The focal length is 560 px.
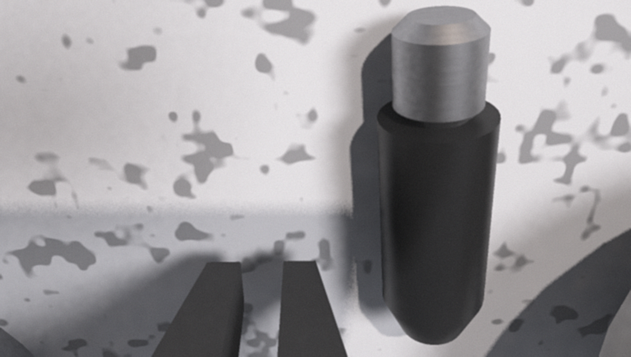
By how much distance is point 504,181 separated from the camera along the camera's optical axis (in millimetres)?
94

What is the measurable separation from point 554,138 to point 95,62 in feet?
0.237

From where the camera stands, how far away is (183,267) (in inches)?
4.07

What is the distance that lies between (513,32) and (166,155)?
2.23 inches

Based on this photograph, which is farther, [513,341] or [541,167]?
[513,341]

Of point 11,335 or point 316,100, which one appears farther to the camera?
point 11,335

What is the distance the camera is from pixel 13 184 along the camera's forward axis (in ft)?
0.309

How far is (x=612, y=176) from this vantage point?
9.4 centimetres

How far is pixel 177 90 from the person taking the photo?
0.086 metres

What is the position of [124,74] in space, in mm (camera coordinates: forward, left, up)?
(84, 29, 16)

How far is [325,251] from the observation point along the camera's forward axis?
10.2cm

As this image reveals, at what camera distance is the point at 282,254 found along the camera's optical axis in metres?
0.102

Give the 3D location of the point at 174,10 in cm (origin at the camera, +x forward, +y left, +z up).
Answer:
(7.9, 2.0, 2.4)

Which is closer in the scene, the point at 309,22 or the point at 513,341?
the point at 309,22

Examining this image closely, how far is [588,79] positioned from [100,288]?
0.092 meters

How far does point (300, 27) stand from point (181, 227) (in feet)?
0.136

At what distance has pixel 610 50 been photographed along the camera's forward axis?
0.271 ft

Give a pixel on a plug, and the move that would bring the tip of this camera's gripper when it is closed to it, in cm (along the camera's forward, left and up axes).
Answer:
(437,172), offset (-2.4, -2.5, 1.9)
